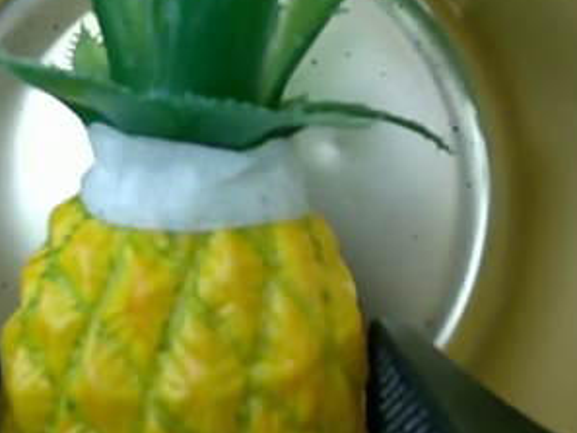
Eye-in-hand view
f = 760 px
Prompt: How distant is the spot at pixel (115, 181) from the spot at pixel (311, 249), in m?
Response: Roughly 0.029 m

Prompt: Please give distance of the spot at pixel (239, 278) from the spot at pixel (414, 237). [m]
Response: Roughly 0.069 m

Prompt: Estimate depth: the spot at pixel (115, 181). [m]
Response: Roughly 0.102 m

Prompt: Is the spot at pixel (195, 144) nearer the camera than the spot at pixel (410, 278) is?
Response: Yes

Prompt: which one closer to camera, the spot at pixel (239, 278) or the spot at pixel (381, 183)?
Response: The spot at pixel (239, 278)

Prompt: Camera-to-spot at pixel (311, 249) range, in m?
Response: Roughly 0.107 m

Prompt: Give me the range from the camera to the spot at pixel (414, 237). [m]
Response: Roughly 0.159 m

